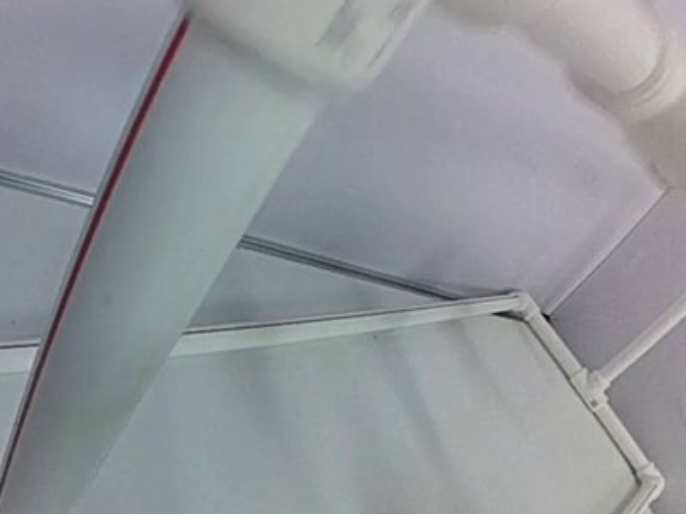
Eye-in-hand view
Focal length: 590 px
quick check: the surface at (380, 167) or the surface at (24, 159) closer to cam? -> The surface at (24, 159).
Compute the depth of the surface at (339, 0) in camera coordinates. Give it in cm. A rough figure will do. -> 8 centimetres.
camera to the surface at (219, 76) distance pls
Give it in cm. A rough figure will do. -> 8 centimetres.
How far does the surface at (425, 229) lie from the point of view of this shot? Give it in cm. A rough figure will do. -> 80 centimetres.
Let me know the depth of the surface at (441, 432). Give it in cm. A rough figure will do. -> 62 centimetres.
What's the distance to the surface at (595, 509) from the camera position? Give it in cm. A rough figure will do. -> 68 centimetres.
